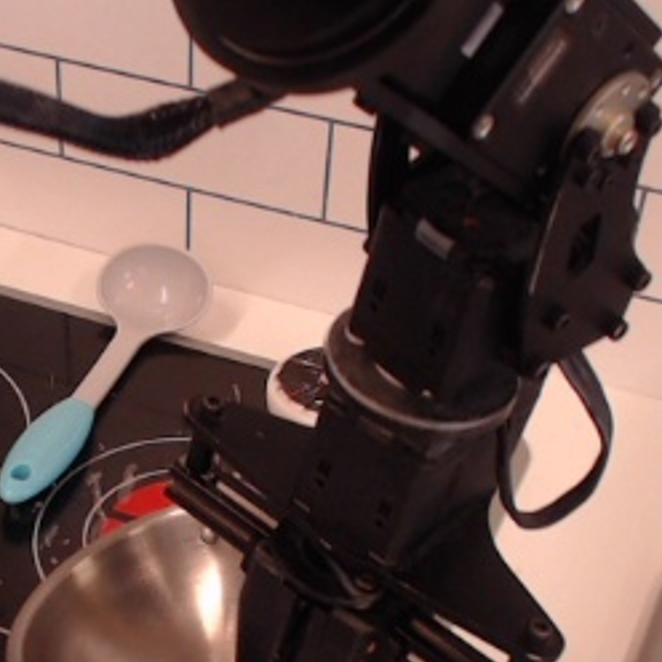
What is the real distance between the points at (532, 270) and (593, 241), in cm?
1.6
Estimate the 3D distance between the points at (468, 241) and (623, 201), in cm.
2.8
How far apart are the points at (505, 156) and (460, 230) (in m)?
0.04
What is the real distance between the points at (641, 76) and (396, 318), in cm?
6.5
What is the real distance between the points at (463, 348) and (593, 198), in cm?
3.8
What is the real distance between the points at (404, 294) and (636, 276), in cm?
4.7
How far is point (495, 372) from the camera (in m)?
0.32
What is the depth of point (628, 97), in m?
0.27
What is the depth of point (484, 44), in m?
0.25
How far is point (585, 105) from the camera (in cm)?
26.5
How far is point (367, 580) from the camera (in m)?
0.37
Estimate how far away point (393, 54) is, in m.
0.21
